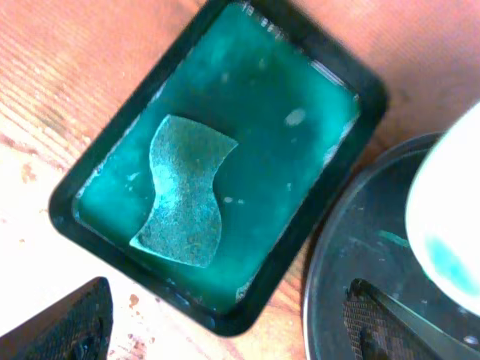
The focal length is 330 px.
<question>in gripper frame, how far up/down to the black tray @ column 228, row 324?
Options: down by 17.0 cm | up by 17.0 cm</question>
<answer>down by 17.0 cm</answer>
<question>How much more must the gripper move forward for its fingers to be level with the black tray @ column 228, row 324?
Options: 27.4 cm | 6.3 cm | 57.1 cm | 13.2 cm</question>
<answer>13.2 cm</answer>
